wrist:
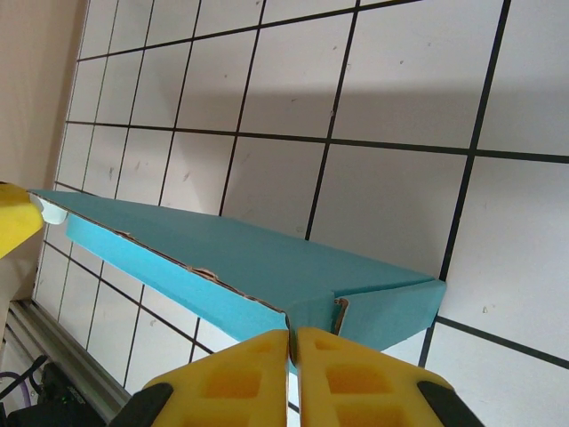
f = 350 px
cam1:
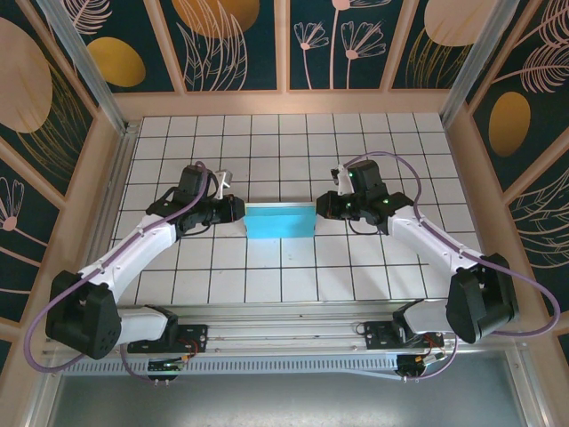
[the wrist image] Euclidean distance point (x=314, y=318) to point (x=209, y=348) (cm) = 25.0
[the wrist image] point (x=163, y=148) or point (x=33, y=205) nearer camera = point (x=33, y=205)
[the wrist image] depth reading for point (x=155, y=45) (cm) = 42.6
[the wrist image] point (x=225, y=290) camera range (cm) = 10.8
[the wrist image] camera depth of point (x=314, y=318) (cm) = 10.1
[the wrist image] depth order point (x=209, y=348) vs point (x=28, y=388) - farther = point (x=28, y=388)
